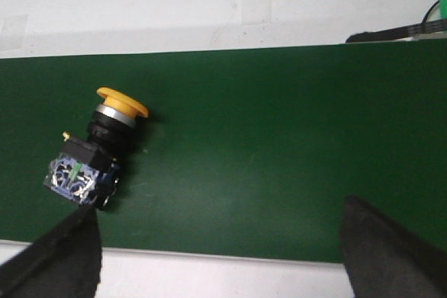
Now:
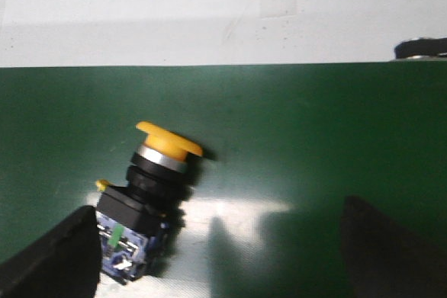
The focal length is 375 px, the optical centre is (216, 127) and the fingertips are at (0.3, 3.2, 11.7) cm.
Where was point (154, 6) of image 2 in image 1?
[153, 18]
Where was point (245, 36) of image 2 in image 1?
[228, 40]
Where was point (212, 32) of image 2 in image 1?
[201, 37]
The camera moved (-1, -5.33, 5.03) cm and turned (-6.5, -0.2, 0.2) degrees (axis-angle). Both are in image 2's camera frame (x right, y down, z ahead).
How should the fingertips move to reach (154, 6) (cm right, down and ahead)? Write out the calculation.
Same point in image 1: (153, 18)
Lens distortion: small
Without the rotation = (153, 18) rotated by (6.5, 0.2, -0.2) degrees = (151, -30)
Shift in y = -30 - 6 = -36 px
Pixels from centre = -30 - 127 = -157 px
Depth = (focal length × move down - pixels from centre × move ahead) / shift = (375 × (-5.33) - (-157) × 5.03) / (-36) = (-1998.75 - (-789.71)) / (-36) = -1209.04 / (-36) = 33.6 cm
Right of the camera = (x - centre x) × depth / focal length = (154 - 216) × 33.6 / 375 = -5.6 cm
Down from the camera = (y - centre y) × depth / focal length = (6 - 127) × 33.6 / 375 = -10.8 cm
From the fingertips = (right, down, depth) - fingertips = (-5.6, -10.8, 33.6) - (0.3, 3.2, 11.7) = (-5.9, -14.0, 21.9) cm
Between the fingers? no
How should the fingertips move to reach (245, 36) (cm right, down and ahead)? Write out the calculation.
Same point in image 1: (228, 40)
Lens distortion: small
Without the rotation = (228, 40) rotated by (6.5, 0.2, -0.2) degrees = (229, -6)
Shift in y = -6 - 36 = -42 px
Pixels from centre = -6 - 127 = -133 px
Depth = (focal length × move down - pixels from centre × move ahead) / shift = (375 × (-5.33) - (-133) × 5.03) / (-42) = (-1998.75 - (-668.99)) / (-42) = -1329.76 / (-42) = 31.7 cm
Right of the camera = (x - centre x) × depth / focal length = (245 - 216) × 31.7 / 375 = 2.5 cm
Down from the camera = (y - centre y) × depth / focal length = (36 - 127) × 31.7 / 375 = -7.7 cm
From the fingertips = (right, down, depth) - fingertips = (2.5, -7.7, 31.7) - (0.3, 3.2, 11.7) = (2.2, -10.9, 20.0) cm
Between the fingers? no
